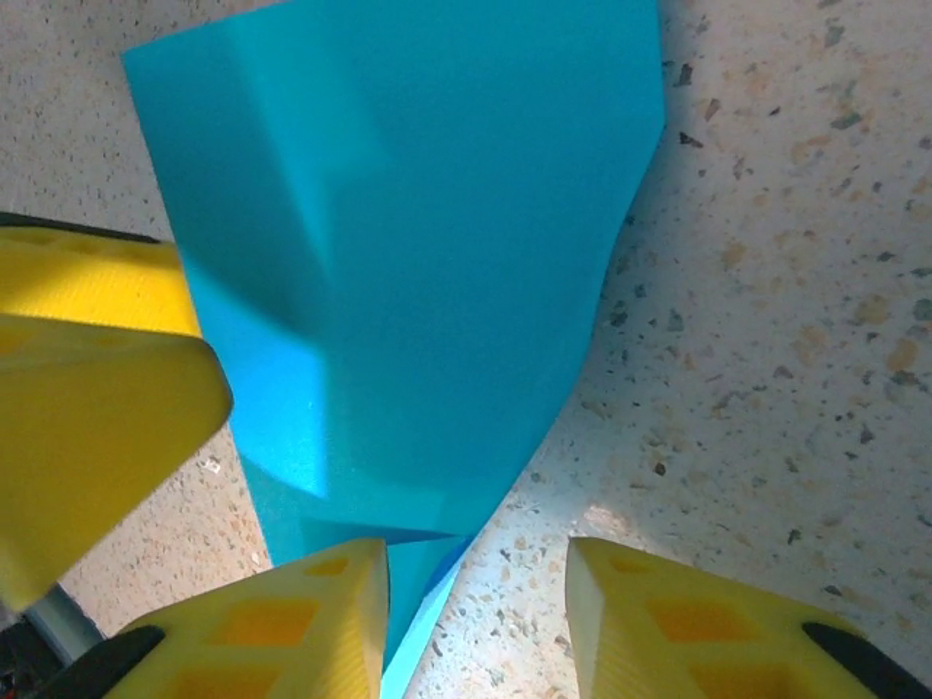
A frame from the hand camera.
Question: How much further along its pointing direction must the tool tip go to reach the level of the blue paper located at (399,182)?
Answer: Close to 3.8 centimeters.

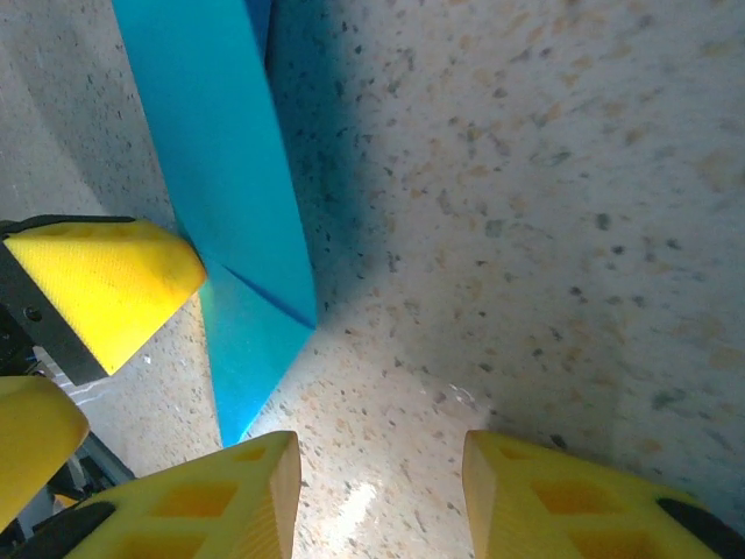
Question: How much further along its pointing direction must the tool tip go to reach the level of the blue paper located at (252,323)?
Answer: Close to 5.1 centimeters.

